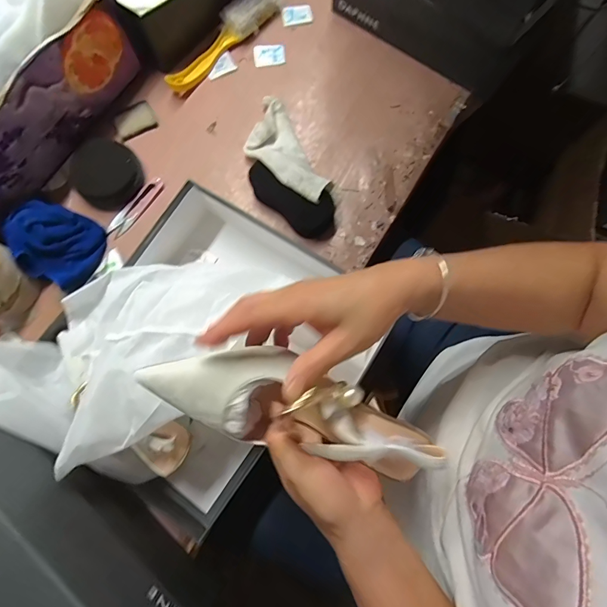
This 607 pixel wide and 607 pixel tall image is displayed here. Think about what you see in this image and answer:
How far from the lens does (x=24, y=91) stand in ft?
1.483

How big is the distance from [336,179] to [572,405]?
1.380 ft

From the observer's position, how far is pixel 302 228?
0.546 metres

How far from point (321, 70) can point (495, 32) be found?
242 mm

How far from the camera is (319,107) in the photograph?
58.9 cm

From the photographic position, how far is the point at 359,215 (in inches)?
21.76

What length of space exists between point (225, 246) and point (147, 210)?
0.125m

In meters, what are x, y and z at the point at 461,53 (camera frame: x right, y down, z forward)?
(0.213, -0.338, 0.519)

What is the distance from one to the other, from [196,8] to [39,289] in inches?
20.99

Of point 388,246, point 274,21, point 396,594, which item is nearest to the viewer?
point 396,594

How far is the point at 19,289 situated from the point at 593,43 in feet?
3.619

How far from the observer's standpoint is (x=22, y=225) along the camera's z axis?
495 mm

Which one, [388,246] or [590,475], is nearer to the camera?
[590,475]

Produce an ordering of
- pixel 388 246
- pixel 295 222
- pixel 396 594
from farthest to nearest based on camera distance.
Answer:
pixel 388 246, pixel 295 222, pixel 396 594

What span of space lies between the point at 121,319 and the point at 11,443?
0.153 metres

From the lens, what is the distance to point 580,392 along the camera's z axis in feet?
0.836

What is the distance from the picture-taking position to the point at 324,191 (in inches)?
20.69

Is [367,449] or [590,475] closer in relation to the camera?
[590,475]

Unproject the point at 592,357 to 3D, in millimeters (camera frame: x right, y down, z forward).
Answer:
(198, 37, 268)

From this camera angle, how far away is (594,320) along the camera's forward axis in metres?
0.319

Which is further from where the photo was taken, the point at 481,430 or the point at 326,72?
the point at 326,72

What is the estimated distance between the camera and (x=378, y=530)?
303 millimetres

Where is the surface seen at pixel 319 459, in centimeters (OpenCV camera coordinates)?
(1.2, 12.0, 30.6)
